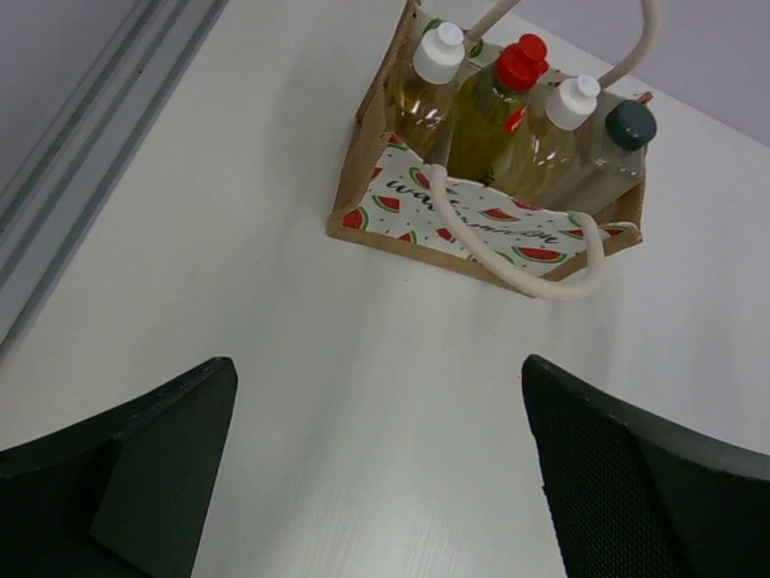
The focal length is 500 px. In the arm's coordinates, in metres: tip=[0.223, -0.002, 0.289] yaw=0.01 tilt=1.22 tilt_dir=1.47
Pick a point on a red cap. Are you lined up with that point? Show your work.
Red cap: at (521, 64)
Going straight down, the gripper lands at: (280, 436)
Gap right in the image ≈ 0.117 m
Gap up in the image ≈ 0.218 m
Image right, in the arm's axes = (cos(yaw), sin(yaw)) = (cos(0.01), sin(0.01)) = (1.000, 0.010)
Image up, in the arm's axes = (-sin(yaw), cos(yaw)) = (-0.010, 1.000)
Move = gap right * image right + gap up * image up = 0.117 * (1.000, 0.010) + 0.218 * (-0.010, 1.000) = (0.115, 0.219) m
New position = tip + move = (0.223, -0.002) + (0.115, 0.219) = (0.338, 0.217) m
Length of the move = sqrt(0.115^2 + 0.219^2) = 0.247 m
Lined up (within 0.02 m)? 0.247 >= 0.02, so no
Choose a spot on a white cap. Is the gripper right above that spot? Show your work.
White cap: at (438, 56)
Going straight down, the gripper lands at: (280, 436)
Gap right in the image ≈ 0.068 m
Gap up in the image ≈ 0.226 m
Image right, in the arm's axes = (cos(yaw), sin(yaw)) = (cos(0.01), sin(0.01)) = (1.000, 0.010)
Image up, in the arm's axes = (-sin(yaw), cos(yaw)) = (-0.010, 1.000)
Move = gap right * image right + gap up * image up = 0.068 * (1.000, 0.010) + 0.226 * (-0.010, 1.000) = (0.066, 0.227) m
New position = tip + move = (0.223, -0.002) + (0.066, 0.227) = (0.289, 0.225) m
Length of the move = sqrt(0.066^2 + 0.227^2) = 0.236 m
Lined up (within 0.02 m)? 0.236 >= 0.02, so no
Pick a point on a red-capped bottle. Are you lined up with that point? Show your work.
Red-capped bottle: at (493, 98)
Going straight down, the gripper lands at: (280, 436)
Gap right in the image ≈ 0.112 m
Gap up in the image ≈ 0.213 m
Image right, in the arm's axes = (cos(yaw), sin(yaw)) = (cos(0.01), sin(0.01)) = (1.000, 0.010)
Image up, in the arm's axes = (-sin(yaw), cos(yaw)) = (-0.010, 1.000)
Move = gap right * image right + gap up * image up = 0.112 * (1.000, 0.010) + 0.213 * (-0.010, 1.000) = (0.110, 0.214) m
New position = tip + move = (0.223, -0.002) + (0.110, 0.214) = (0.333, 0.212) m
Length of the move = sqrt(0.110^2 + 0.214^2) = 0.241 m
Lined up (within 0.02 m)? 0.241 >= 0.02, so no
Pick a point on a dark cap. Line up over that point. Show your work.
Dark cap: at (631, 123)
Going straight down, the gripper lands at: (280, 436)
Gap right in the image ≈ 0.213 m
Gap up in the image ≈ 0.205 m
Image right, in the arm's axes = (cos(yaw), sin(yaw)) = (cos(0.01), sin(0.01)) = (1.000, 0.010)
Image up, in the arm's axes = (-sin(yaw), cos(yaw)) = (-0.010, 1.000)
Move = gap right * image right + gap up * image up = 0.213 * (1.000, 0.010) + 0.205 * (-0.010, 1.000) = (0.211, 0.207) m
New position = tip + move = (0.223, -0.002) + (0.211, 0.207) = (0.434, 0.205) m
Length of the move = sqrt(0.211^2 + 0.207^2) = 0.296 m
Lined up before moving (within 0.02 m)? 0.296 >= 0.02, so no
